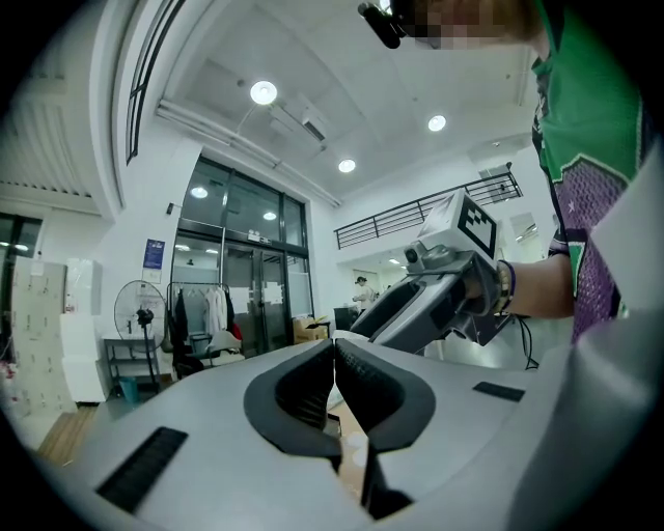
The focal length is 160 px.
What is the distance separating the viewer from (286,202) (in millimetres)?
4932

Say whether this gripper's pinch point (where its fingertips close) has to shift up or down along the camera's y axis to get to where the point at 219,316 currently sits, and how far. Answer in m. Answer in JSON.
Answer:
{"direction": "down", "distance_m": 0.787}

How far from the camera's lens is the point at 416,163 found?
490.9 centimetres

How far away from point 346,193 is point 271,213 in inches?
142.96

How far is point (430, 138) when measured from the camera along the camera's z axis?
3915 millimetres

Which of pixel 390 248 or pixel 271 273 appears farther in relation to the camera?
pixel 390 248

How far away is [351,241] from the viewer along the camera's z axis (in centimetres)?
584.2

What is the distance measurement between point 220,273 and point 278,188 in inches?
123.05

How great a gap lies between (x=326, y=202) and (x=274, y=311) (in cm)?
464.1

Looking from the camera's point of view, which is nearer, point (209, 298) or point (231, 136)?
point (209, 298)

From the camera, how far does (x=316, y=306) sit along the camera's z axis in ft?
15.30

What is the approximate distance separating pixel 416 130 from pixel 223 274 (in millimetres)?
6653

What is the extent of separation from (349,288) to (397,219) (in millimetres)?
3196

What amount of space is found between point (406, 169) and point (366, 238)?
10.174 feet

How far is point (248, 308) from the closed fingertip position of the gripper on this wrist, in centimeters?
369.4

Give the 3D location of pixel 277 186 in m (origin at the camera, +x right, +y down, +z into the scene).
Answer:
(-1.680, -2.387, 4.375)

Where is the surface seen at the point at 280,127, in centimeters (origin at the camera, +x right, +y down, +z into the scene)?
(-129.8, -343.6, 308.8)

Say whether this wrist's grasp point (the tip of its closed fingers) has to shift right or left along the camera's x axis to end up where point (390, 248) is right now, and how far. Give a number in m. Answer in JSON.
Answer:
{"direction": "right", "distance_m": 1.895}

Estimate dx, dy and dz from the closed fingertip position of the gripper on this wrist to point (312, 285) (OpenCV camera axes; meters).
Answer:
(-0.625, 0.624, 4.738)

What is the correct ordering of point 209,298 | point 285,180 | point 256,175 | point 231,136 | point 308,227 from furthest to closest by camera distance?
1. point 308,227
2. point 285,180
3. point 256,175
4. point 231,136
5. point 209,298

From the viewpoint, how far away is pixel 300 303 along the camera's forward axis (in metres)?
4.47

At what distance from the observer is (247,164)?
3.37 metres

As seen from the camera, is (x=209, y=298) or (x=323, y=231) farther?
(x=323, y=231)

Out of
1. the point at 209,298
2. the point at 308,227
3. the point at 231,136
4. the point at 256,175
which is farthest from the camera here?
the point at 308,227

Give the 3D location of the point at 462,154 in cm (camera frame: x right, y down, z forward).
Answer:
(453.5, -386.5, 388.5)

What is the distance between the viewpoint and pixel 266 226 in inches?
161.98

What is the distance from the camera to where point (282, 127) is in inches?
122.05
